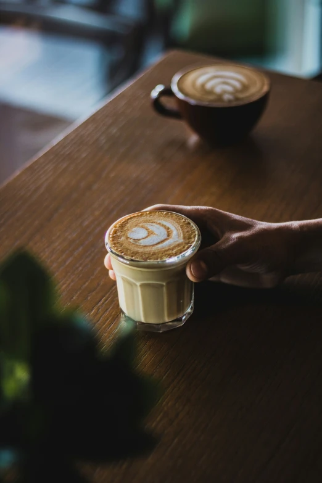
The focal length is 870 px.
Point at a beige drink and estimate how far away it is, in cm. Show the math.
Pixel: (153, 267)
Endpoints: (148, 211), (160, 331)
Size in the image = √((160 − 148)² + (331 − 211)²) = 121 px
True size ≈ 10.2 cm
Depth = focal length × true size / size in the image = 870 × 10.2 / 121 = 73.3 cm
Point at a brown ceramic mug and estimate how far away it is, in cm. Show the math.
Pixel: (216, 100)
Endpoints: (151, 98), (266, 102)
Size in the image = √((266 − 151)² + (102 − 98)²) = 115 px
True size ≈ 13.1 cm
Depth = focal length × true size / size in the image = 870 × 13.1 / 115 = 99.1 cm
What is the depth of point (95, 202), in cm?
90.1
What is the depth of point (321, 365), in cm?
70.6
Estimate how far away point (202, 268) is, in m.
0.72
